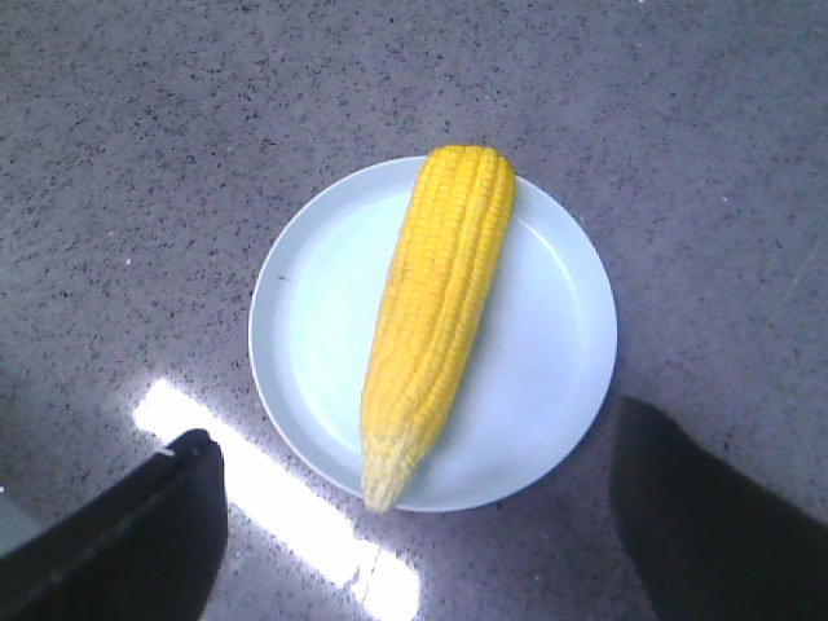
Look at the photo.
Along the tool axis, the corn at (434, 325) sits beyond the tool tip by 17 cm.
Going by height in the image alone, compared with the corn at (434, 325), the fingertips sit lower.
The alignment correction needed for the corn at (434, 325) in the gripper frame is 1 cm right and 4 cm down.
